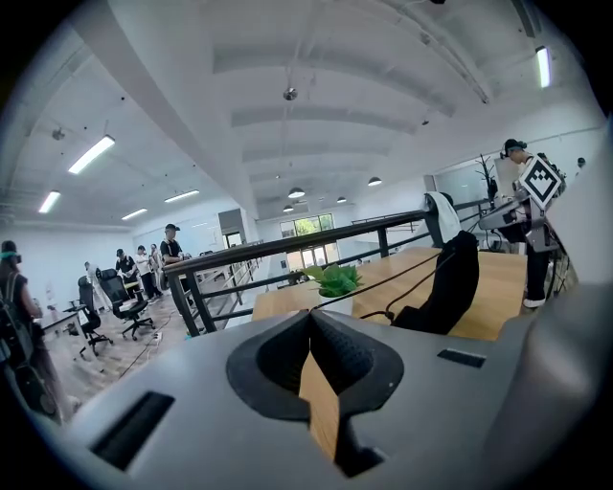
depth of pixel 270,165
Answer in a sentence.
Pixel 270,165 has a depth from the camera of 430.0 cm.
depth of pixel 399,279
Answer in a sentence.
Pixel 399,279 has a depth from the camera of 56.9 cm.
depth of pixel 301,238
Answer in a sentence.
Pixel 301,238 has a depth from the camera of 91.1 cm.
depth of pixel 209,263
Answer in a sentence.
Pixel 209,263 has a depth from the camera of 78.5 cm.
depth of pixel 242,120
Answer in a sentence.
Pixel 242,120 has a depth from the camera of 246.0 cm.
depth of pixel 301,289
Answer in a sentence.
Pixel 301,289 has a depth from the camera of 71.8 cm.
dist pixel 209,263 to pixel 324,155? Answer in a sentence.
The vector from pixel 209,263 to pixel 324,155 has a length of 479.4 cm.
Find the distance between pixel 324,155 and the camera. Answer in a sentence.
In this image, the depth of pixel 324,155 is roughly 435.6 cm.
